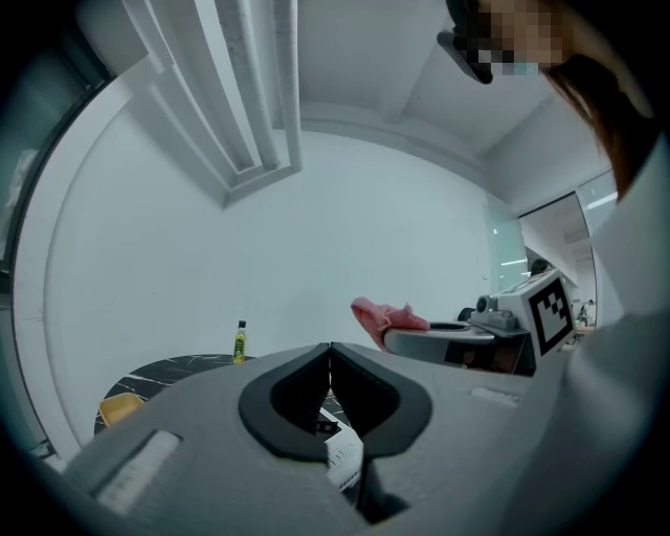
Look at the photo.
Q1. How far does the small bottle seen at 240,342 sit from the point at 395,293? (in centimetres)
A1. Approximately 97.2 cm.

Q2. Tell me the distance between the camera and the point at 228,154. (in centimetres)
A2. Its depth is about 92.4 cm.

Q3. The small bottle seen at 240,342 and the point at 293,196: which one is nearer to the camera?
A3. The small bottle seen at 240,342, it seems.

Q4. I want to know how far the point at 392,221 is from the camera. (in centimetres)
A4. Its depth is about 113.4 cm.

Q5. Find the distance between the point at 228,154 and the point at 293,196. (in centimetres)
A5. 62.2 cm

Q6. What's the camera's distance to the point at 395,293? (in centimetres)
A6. I'd estimate 104.9 cm.

